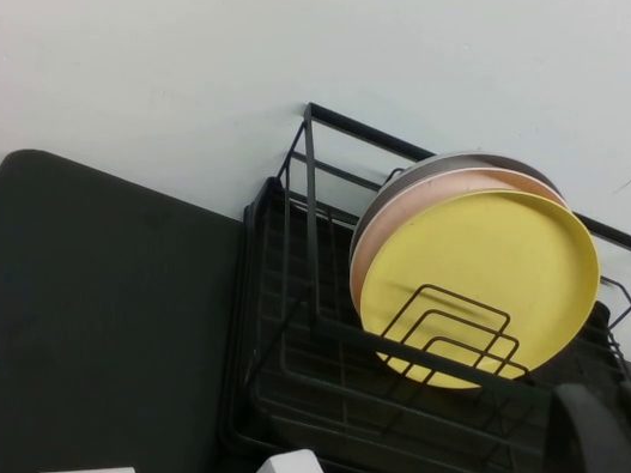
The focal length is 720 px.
The photo places point (447, 115) at a depth of 72.6 centimetres.
Relative to the camera, the rack seen at (305, 353) sits at a depth of 61.0 centimetres.
Comparing how far point (38, 467) and point (234, 80) are from the camera, the farther is point (234, 80).
The depth of point (447, 95) is 71.3 centimetres.
Between point (219, 188) and point (218, 322), the nearer to the camera turns out to be point (218, 322).
The z-distance from the camera to point (376, 64) is 69.2 centimetres.
The real-world distance between point (38, 467) and point (219, 188) is approximately 38.7 centimetres.
